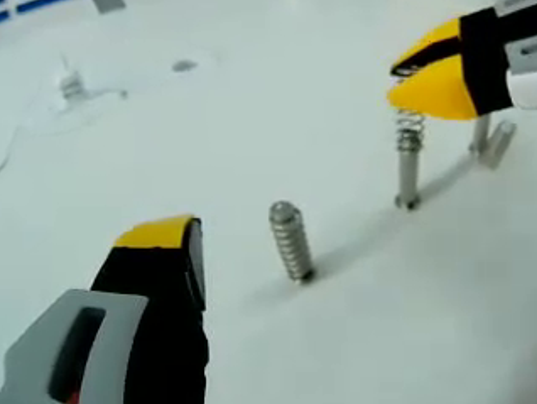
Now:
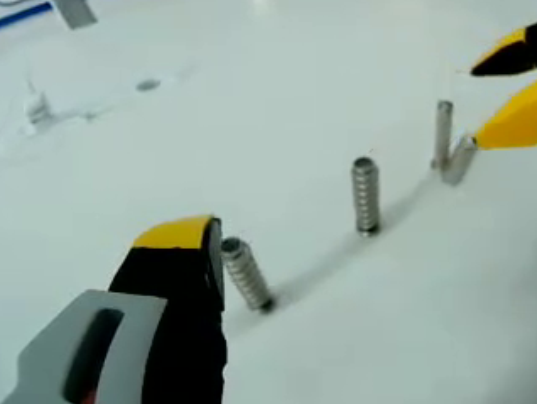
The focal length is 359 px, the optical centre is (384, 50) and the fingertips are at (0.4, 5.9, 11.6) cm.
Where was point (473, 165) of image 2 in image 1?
[508, 152]
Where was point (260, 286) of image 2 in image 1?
[304, 256]
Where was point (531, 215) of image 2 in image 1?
out of view
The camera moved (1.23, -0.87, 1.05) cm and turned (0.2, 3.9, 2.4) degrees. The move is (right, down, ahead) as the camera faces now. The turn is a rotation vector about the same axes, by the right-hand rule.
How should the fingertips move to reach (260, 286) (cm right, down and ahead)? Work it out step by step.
Match in image 1: (304, 256)
Lens distortion: too large to triangulate
Estimated depth: about 14.8 cm
Right of the camera: about -6.4 cm
Down from the camera: about 12.2 cm
From the fingertips = (right, down, depth) - fingertips = (-6.4, 12.2, 14.8) - (0.4, 5.9, 11.6) = (-6.8, 6.3, 3.2) cm
Between the fingers? no
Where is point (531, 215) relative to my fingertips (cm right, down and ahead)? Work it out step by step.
Match in image 1: out of view, so can't triangulate
Estimated depth: about 21.4 cm
Right of the camera: about 10.1 cm
Down from the camera: about 11.4 cm
From the fingertips = (right, down, depth) - fingertips = (10.1, 11.4, 21.4) - (0.4, 5.9, 11.6) = (9.7, 5.5, 9.8) cm
Between the fingers? no
